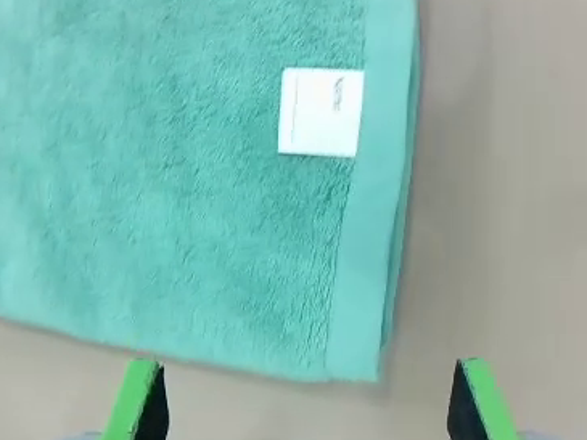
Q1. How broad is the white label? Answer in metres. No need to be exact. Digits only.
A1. 0.03

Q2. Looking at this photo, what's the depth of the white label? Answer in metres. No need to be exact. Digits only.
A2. 0.22

